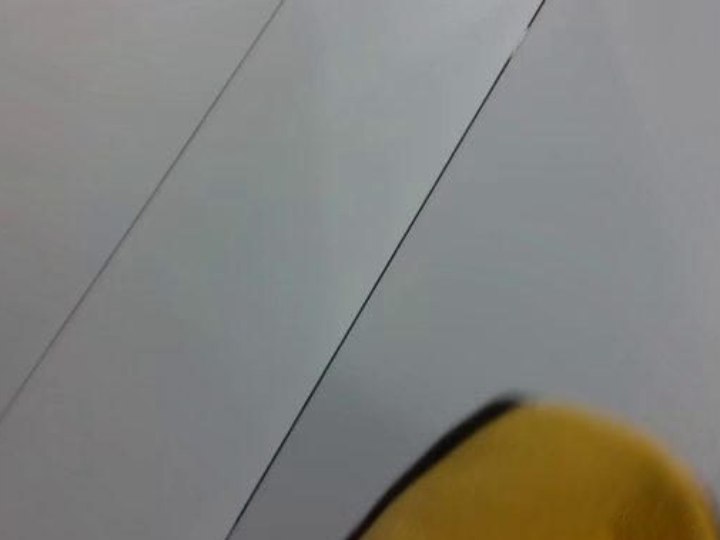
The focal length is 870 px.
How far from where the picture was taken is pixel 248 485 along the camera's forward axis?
31.17 inches

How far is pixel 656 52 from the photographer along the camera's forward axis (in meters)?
0.912

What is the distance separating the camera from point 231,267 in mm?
667

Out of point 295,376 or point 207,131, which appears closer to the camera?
point 207,131

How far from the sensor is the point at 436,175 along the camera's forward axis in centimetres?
88.8

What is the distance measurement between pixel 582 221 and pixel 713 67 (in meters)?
0.212

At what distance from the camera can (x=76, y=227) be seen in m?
0.530

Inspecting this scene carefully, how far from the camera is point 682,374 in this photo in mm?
797

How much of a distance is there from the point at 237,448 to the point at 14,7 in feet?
1.407

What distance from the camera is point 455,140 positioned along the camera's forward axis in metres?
0.894

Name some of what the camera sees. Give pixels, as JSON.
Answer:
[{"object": "yellow towel", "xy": [538, 526]}]

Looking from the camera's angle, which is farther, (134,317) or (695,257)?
(695,257)

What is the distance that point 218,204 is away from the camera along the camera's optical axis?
628 mm

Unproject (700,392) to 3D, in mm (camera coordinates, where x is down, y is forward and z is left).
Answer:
(110, 790, -304)

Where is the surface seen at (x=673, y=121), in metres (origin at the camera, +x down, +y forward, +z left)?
(-0.146, 0.882, -0.309)

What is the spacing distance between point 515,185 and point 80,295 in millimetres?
475

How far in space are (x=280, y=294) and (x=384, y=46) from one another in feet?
0.732
